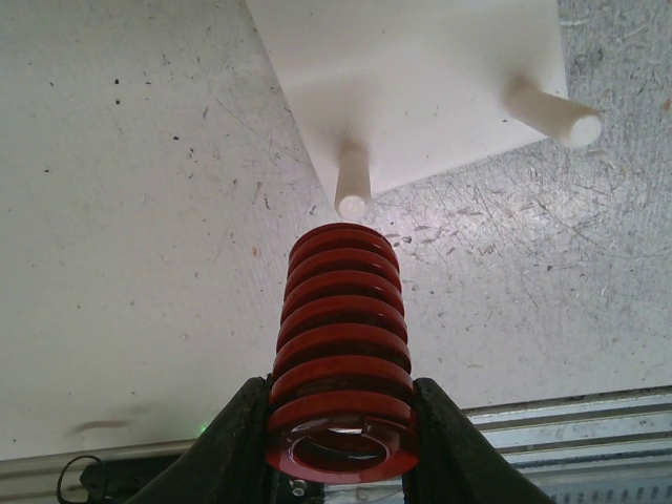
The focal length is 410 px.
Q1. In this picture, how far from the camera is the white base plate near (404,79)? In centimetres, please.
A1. 18.1cm

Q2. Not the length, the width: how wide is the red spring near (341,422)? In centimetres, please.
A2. 2.8cm

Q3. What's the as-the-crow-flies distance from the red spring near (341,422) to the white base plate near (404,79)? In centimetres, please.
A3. 15.6cm

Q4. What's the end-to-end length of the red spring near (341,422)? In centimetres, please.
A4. 6.1cm

